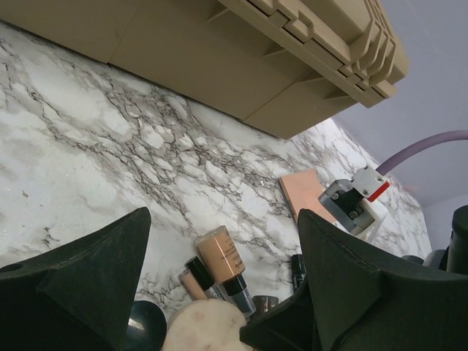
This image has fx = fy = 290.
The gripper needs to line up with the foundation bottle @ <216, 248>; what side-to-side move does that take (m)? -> left by 0.014
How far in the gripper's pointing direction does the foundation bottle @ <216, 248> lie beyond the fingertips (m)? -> 0.055
